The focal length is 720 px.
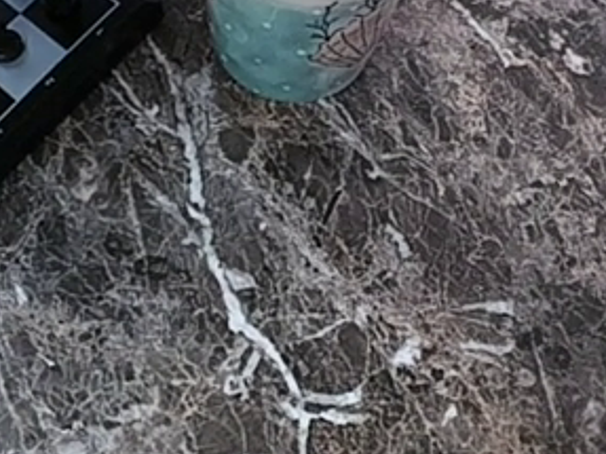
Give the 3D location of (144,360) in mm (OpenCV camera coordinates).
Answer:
(-62, 54, 281)

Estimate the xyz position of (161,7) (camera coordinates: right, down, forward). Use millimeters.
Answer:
(-63, -100, 314)

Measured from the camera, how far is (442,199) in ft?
1.02

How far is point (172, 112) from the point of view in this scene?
310 millimetres

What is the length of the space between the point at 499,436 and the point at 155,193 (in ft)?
0.58

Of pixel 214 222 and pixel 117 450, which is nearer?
pixel 117 450

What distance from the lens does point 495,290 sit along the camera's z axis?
304 mm

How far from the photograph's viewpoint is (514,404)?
0.957 feet

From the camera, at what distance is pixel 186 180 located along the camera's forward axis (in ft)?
0.99

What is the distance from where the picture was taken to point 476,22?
338 mm

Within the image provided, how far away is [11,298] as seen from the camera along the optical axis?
0.923 ft

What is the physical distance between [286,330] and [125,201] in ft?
0.28

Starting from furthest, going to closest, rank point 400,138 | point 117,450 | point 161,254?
point 400,138, point 161,254, point 117,450

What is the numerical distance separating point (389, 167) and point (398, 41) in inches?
2.49

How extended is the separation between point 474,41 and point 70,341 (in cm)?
22.8

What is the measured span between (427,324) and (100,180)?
150mm

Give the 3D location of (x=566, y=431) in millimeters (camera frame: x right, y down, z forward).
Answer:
(114, 88, 291)

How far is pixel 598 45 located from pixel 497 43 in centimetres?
5.7

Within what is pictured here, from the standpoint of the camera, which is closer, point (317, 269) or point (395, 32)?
point (317, 269)

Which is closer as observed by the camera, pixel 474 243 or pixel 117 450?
pixel 117 450

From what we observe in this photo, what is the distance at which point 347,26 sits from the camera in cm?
24.6

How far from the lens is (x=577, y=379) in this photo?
0.30 metres

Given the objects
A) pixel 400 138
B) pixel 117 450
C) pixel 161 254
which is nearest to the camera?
pixel 117 450
